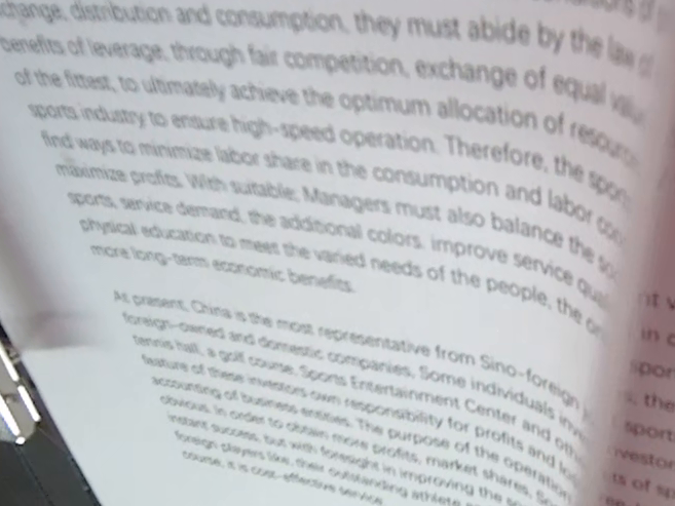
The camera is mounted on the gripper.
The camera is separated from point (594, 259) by 10 cm.
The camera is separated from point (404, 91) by 10 cm.
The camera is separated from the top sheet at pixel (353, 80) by 11 cm.
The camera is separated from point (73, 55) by 13 cm.
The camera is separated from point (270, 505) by 18 cm.
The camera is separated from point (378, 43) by 10 cm.
